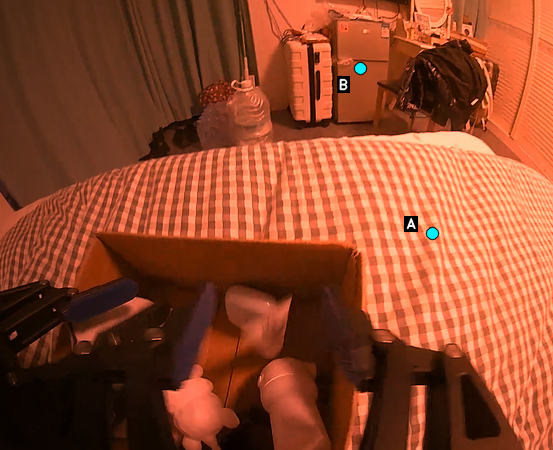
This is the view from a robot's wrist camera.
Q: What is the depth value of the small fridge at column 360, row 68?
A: 1420 millimetres
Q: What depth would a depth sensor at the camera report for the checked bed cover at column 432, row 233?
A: 265 millimetres
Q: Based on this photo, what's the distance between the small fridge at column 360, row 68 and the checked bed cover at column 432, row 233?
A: 1626 millimetres
